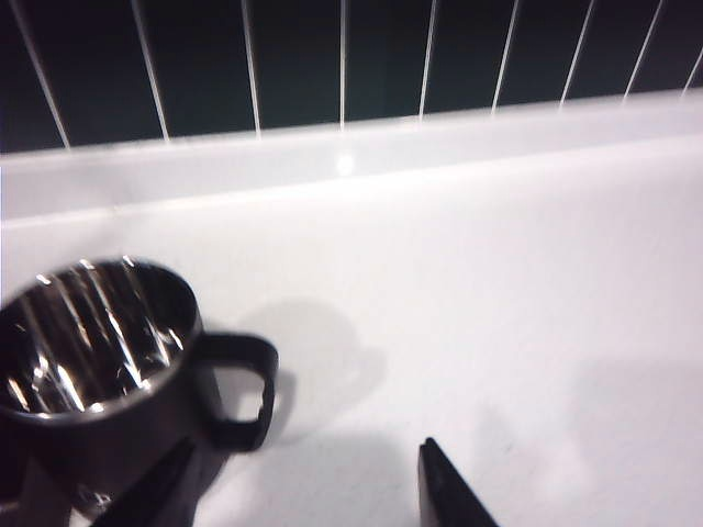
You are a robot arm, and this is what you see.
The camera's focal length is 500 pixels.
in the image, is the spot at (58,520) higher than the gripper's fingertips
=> No.
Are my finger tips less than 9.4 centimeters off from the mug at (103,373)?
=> No.
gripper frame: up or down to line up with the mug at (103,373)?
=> Down.
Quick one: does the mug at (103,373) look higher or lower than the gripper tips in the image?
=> Higher.
